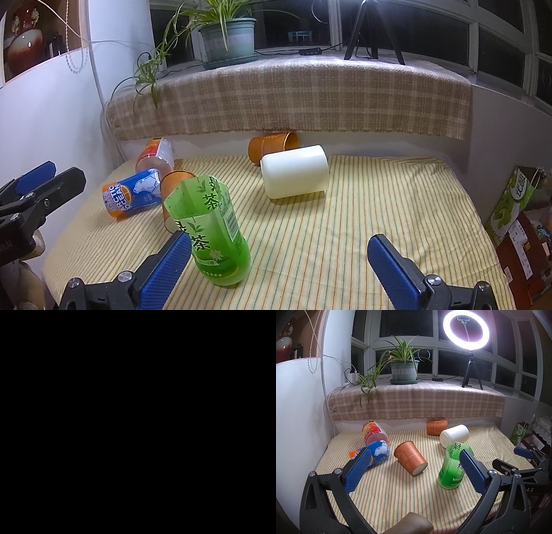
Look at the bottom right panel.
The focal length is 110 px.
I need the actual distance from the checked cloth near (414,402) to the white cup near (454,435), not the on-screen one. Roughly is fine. 20 centimetres
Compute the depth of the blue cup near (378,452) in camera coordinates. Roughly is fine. 28 centimetres
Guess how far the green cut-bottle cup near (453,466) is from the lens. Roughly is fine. 19 centimetres
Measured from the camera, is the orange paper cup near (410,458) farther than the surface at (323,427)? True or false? False
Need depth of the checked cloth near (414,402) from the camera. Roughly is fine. 42 centimetres
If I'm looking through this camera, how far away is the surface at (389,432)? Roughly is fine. 46 centimetres
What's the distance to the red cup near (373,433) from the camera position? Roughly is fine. 32 centimetres
